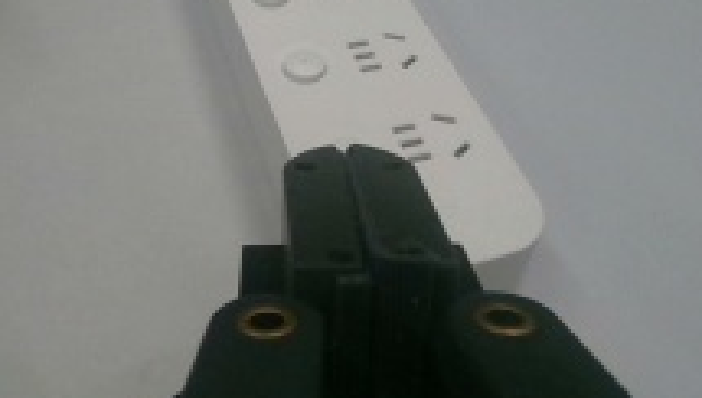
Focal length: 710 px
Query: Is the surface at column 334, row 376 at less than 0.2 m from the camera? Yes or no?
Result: Yes.
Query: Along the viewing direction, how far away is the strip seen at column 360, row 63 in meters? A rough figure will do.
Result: ~0.25 m.
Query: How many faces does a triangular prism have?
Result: A triangular prism has five faces.
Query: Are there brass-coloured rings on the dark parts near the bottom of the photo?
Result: Yes, there are two.
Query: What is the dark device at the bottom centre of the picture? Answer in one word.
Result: Gripper
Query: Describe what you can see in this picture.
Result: A white power strip with sockets and round buttons lies on a plain, pale grey surface. The dark jaws of a gripper reach up from the bottom of the picture and cover part of the strip's near end.
